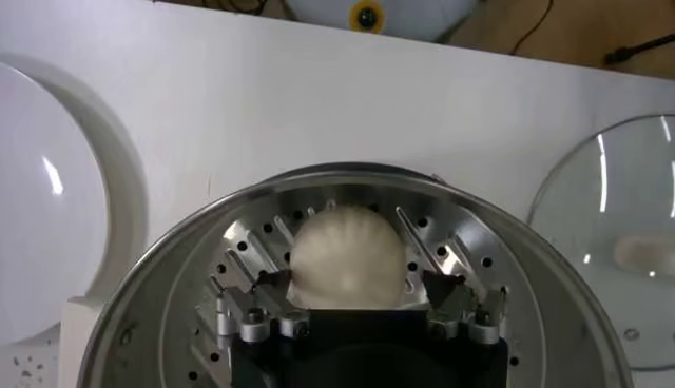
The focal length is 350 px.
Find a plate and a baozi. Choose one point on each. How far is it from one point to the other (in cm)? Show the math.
Plate: at (42, 211), depth ≈ 38.8 cm
Baozi: at (348, 253), depth ≈ 19.9 cm
Gap in the image plane ≈ 34.3 cm
Depth gap = 38.8 - 19.9 = 18.9 cm
Total distance = √(gap in the image plane² + depth gap²) = √(34.3² + 18.9²) = 39.2 cm
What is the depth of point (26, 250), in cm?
39.5
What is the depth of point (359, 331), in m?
0.151
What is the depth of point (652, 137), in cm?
37.0
